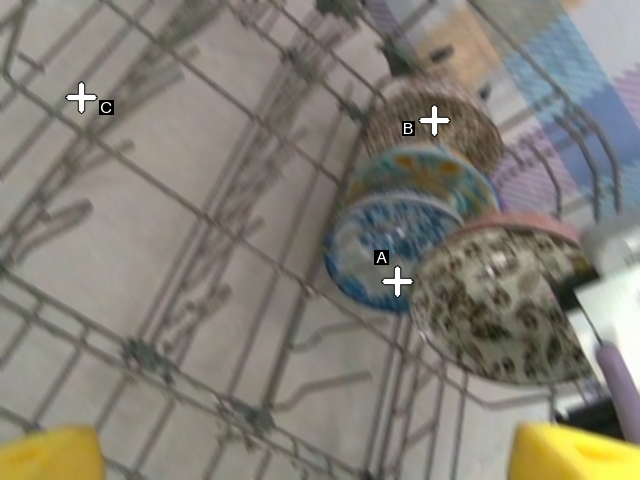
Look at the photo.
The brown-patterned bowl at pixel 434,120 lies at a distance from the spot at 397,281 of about 137 mm.
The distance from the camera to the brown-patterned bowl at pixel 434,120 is 470 mm.
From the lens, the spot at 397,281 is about 492 mm away.
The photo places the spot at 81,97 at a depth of 420 mm.
